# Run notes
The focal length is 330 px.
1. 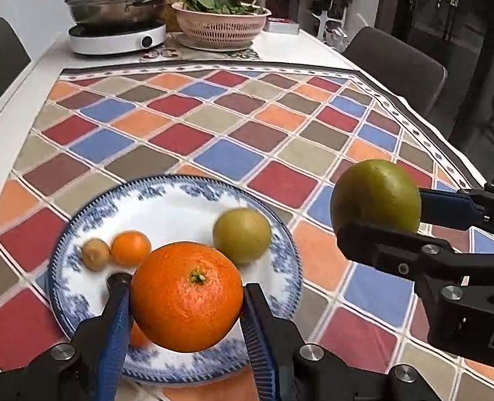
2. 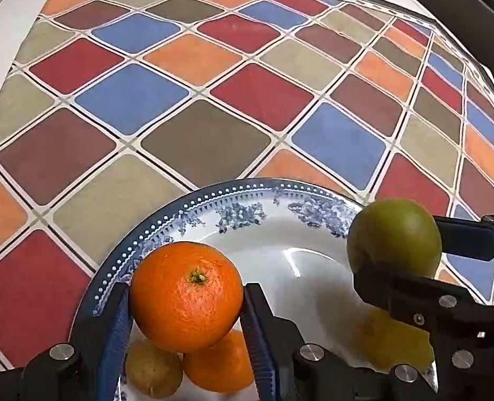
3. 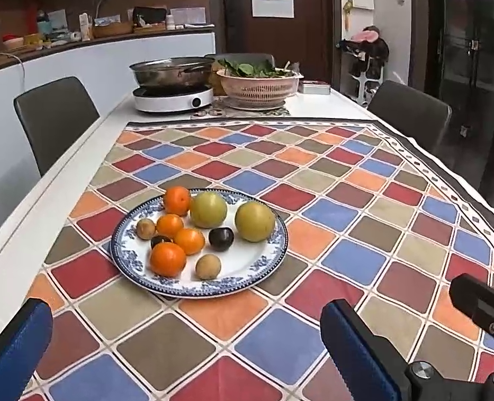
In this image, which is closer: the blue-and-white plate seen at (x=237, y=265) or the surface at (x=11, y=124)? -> blue-and-white plate seen at (x=237, y=265)
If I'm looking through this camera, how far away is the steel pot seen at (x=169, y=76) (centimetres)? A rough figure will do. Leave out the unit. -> 85
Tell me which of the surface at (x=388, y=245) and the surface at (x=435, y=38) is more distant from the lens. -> surface at (x=435, y=38)
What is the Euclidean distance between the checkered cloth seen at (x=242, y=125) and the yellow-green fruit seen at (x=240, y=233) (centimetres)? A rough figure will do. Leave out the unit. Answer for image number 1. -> 25
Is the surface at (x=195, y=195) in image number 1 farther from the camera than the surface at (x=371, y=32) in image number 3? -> No
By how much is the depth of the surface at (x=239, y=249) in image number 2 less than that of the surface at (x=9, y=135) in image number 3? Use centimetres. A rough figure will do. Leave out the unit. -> 85
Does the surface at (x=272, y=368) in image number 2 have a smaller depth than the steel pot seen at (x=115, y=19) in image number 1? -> Yes
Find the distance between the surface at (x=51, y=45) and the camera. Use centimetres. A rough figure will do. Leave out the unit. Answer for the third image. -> 163
